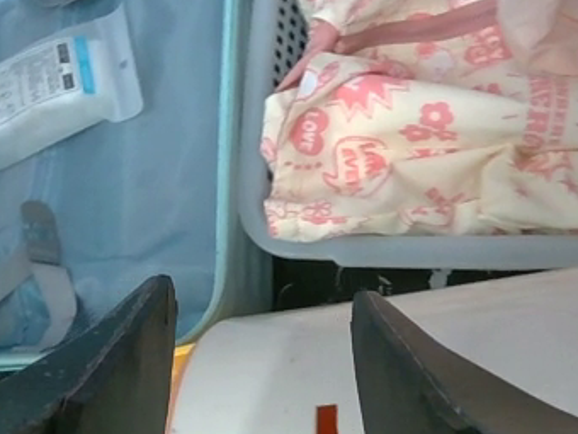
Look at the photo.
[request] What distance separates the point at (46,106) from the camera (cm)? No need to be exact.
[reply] 52 cm
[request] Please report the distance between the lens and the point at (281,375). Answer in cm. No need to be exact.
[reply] 23 cm
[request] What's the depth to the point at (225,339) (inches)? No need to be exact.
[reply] 10 in
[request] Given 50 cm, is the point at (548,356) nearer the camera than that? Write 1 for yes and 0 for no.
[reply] 1
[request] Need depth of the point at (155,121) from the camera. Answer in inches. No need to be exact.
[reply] 21 in
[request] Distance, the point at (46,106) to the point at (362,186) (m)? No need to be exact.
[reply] 0.28 m
